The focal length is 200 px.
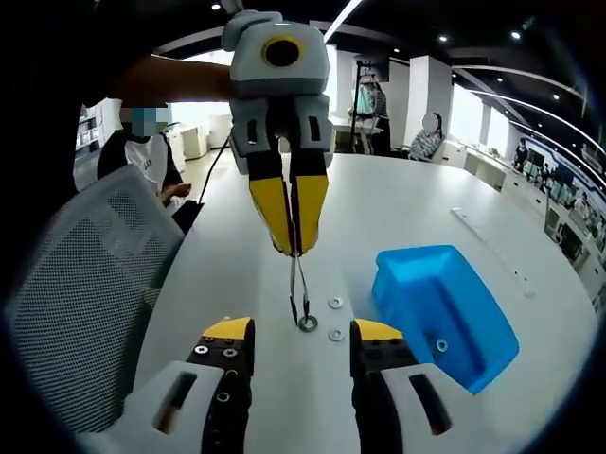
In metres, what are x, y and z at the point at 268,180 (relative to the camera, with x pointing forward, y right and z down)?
(0.119, -0.022, -0.031)

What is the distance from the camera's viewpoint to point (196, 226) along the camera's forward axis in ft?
1.042

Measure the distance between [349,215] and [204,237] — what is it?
0.838 ft

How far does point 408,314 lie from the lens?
0.453ft

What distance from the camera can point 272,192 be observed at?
4.65 inches

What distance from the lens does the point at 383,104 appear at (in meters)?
2.110

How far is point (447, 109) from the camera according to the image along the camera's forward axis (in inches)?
114.06

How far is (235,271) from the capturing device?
239 mm

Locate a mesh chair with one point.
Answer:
(77, 274)

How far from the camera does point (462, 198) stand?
1.554 ft

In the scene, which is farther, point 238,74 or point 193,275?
point 193,275

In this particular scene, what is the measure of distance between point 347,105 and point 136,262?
4.272 metres

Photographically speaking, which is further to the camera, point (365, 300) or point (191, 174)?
point (191, 174)

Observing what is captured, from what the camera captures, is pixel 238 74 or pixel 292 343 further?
pixel 292 343

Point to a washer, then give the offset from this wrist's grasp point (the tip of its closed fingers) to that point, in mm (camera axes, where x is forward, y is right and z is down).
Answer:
[309, 323], offset (58, 0, 31)

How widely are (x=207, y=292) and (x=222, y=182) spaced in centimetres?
36.2

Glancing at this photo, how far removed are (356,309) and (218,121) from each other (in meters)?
4.705

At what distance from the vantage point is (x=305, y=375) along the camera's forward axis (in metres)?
0.140

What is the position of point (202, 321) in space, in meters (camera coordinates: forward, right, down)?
(0.176, -0.108, 0.095)
